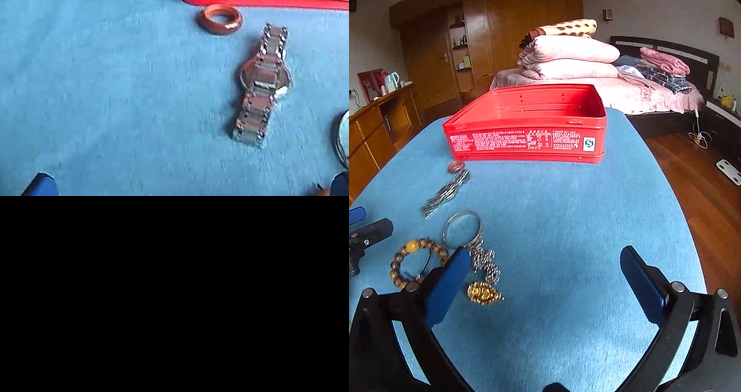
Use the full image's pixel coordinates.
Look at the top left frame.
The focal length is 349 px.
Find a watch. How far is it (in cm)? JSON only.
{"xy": [262, 85], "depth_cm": 19.3}
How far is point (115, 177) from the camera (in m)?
0.157
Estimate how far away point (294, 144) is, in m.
0.176
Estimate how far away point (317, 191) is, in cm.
15.7
